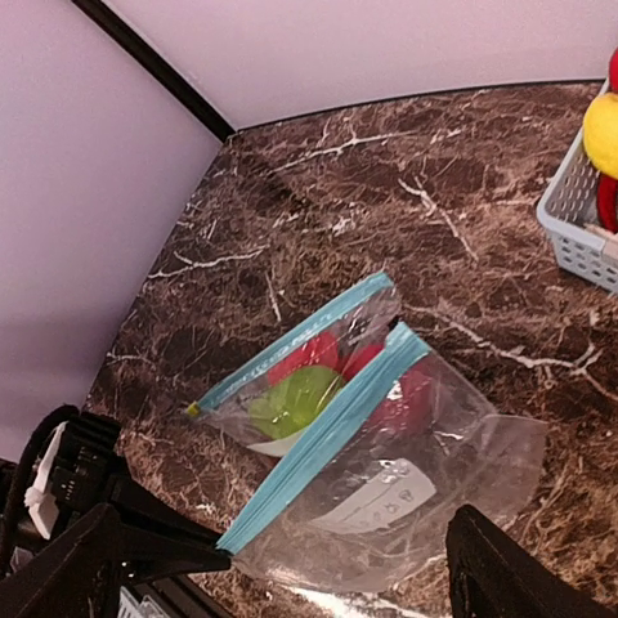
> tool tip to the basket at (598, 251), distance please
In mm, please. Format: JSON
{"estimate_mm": 293}
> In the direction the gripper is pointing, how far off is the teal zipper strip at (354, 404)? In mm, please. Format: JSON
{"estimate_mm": 82}
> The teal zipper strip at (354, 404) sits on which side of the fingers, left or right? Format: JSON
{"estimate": "right"}
